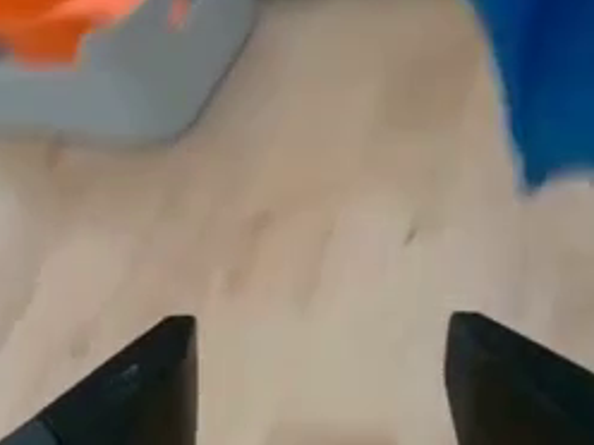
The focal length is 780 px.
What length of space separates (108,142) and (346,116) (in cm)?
13.3

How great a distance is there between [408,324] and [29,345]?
0.558 feet

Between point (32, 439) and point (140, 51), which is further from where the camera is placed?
point (140, 51)

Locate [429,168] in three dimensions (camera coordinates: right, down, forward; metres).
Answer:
(0.058, -0.024, 0.349)

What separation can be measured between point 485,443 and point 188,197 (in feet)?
0.986

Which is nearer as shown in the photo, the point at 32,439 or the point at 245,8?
the point at 32,439

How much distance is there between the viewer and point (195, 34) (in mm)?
407

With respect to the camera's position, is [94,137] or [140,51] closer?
[140,51]

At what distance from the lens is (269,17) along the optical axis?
46.1cm

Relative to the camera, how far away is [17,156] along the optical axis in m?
0.441

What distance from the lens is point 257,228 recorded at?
1.160 ft

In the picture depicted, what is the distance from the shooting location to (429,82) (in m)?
0.386

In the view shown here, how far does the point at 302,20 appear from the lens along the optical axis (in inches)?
17.69

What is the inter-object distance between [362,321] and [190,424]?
0.214 meters

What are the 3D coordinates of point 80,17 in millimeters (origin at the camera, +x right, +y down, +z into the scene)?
(-121, -114, 425)

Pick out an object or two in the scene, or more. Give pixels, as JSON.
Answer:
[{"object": "basket", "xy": [80, 34]}]

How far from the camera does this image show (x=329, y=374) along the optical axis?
295 millimetres

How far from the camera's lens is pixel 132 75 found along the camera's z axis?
386mm
